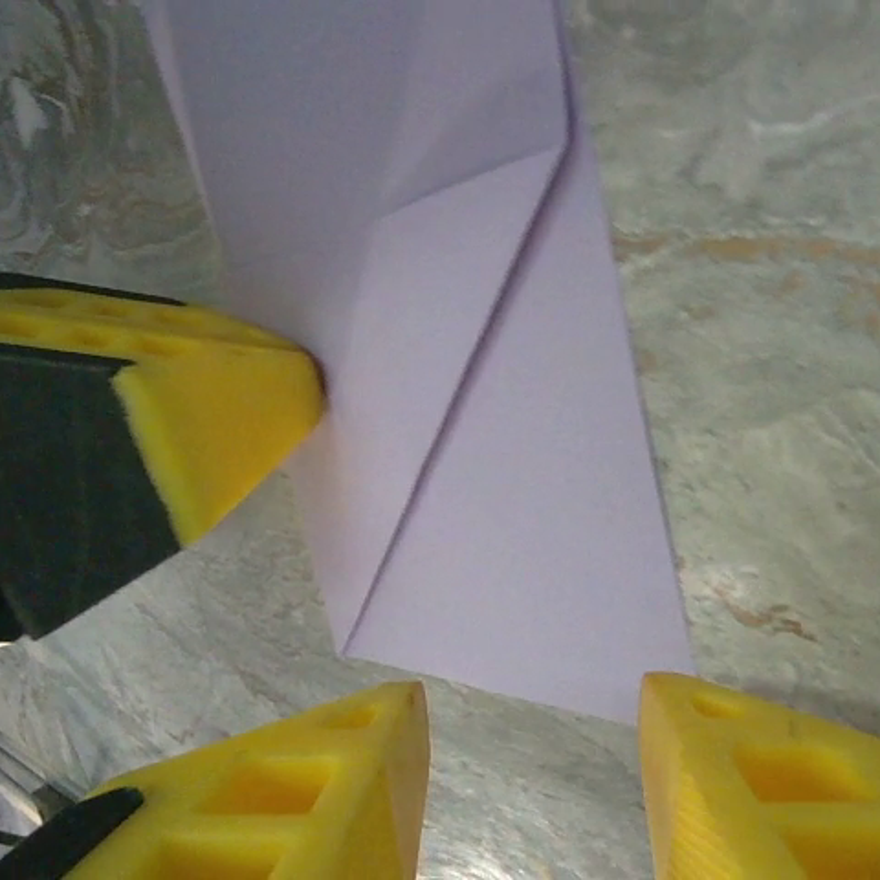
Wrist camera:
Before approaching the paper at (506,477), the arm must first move 0.004 m left and 0.012 m up.
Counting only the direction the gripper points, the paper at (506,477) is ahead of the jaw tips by 0.042 m.
